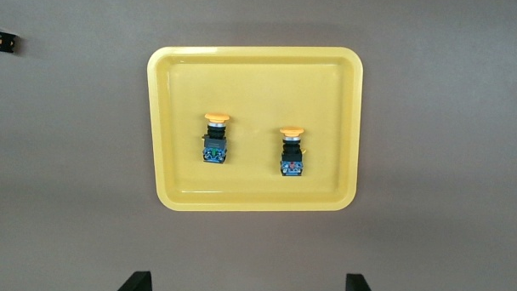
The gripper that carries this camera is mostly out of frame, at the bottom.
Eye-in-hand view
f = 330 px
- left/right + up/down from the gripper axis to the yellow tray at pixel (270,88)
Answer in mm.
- right by 9mm, up by 135mm
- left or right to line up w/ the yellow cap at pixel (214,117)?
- left
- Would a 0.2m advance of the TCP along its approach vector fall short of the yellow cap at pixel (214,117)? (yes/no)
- yes
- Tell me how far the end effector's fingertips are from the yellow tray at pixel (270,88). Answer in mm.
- 417mm
